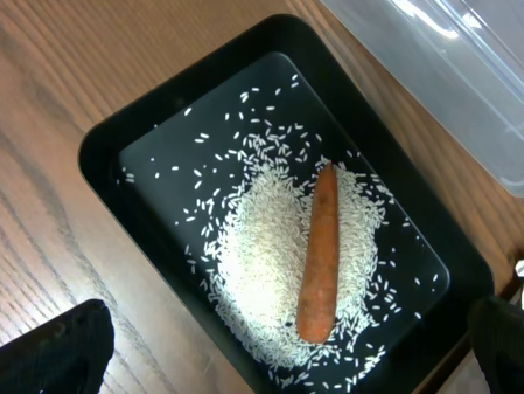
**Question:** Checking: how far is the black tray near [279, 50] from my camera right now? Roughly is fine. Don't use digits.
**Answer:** Thirty centimetres.

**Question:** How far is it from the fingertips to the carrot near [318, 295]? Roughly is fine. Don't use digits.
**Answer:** Eighteen centimetres.

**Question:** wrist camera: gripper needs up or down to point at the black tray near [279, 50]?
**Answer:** Up.

